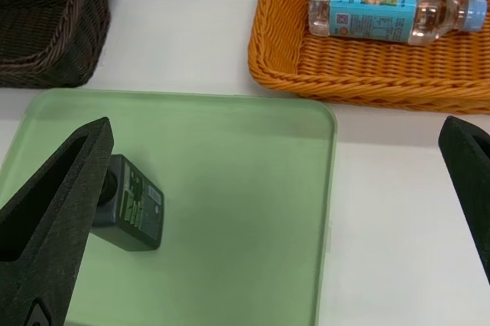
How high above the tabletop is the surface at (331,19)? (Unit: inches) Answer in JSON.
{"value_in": 2.1}

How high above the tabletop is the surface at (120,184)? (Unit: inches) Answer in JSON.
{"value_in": 4.1}

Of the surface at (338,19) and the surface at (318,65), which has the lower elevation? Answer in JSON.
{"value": "surface at (318,65)"}

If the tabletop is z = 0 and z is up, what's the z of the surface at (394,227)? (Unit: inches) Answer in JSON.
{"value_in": 0.0}

